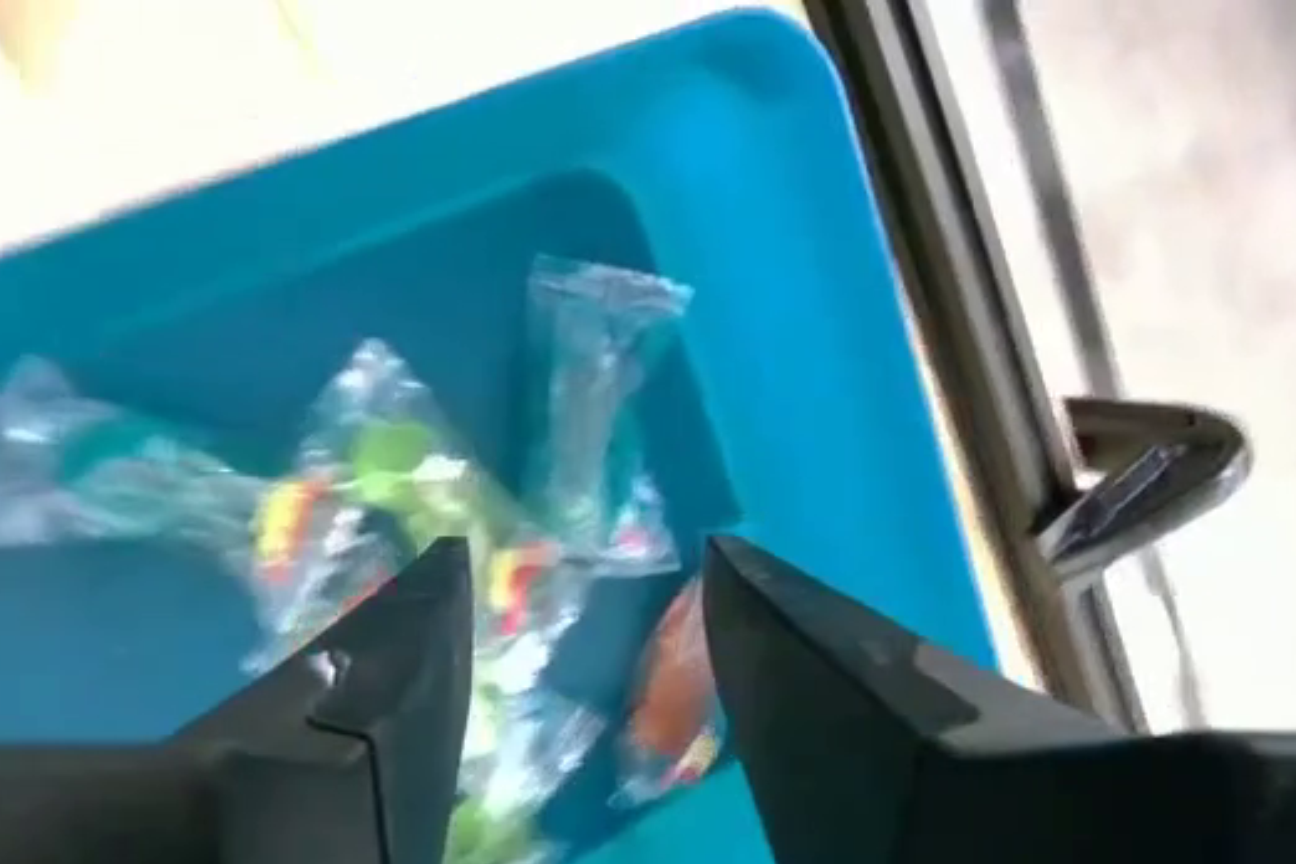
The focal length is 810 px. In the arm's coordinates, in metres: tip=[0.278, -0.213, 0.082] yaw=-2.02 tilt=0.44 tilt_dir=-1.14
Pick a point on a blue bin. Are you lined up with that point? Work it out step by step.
Blue bin: pixel (661, 160)
Spot straight below the gripper: (483, 517)
Offset right in the image: about 0.041 m
Offset up in the image: about 0.082 m
Image right, in the arm's axes = (cos(yaw), sin(yaw)) = (cos(-2.02), sin(-2.02)) = (-0.434, -0.901)
Image up, in the arm's axes = (-sin(yaw), cos(yaw)) = (0.901, -0.434)
Move = offset right * image right + offset up * image up = 0.041 * (-0.434, -0.901) + 0.082 * (0.901, -0.434) = (0.056, -0.073) m
New position = tip + move = (0.278, -0.213) + (0.056, -0.073) = (0.334, -0.286) m
Distance to move = sqrt(0.056^2 + (-0.073)^2) = 0.092 m
Lined up (within 0.02 m)? 0.092 >= 0.02, so no
